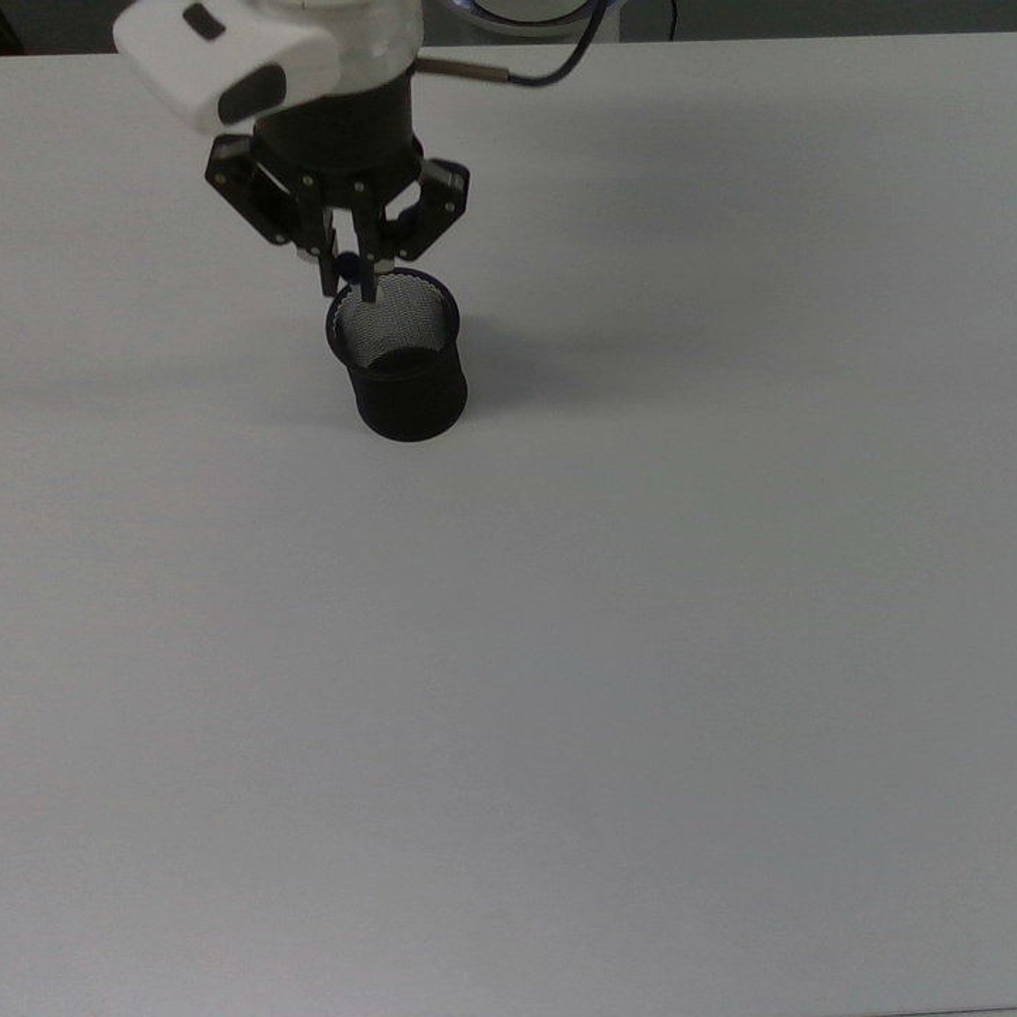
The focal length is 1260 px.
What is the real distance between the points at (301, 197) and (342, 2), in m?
0.147
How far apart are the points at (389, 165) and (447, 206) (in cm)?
3.6
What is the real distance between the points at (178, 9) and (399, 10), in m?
0.089
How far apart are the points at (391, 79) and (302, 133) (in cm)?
4.8
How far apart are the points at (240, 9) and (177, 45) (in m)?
0.030
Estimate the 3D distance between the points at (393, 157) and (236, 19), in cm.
11.9
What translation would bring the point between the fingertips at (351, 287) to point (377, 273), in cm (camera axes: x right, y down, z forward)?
2.0, -0.4, -2.1
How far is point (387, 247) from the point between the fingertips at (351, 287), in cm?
5.2
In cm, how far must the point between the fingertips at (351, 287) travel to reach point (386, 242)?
5.6
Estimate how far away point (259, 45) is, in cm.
51.1
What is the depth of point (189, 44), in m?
0.512
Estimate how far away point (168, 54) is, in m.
0.512
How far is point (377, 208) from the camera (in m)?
0.654
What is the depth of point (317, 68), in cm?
52.8
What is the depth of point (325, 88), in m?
0.540
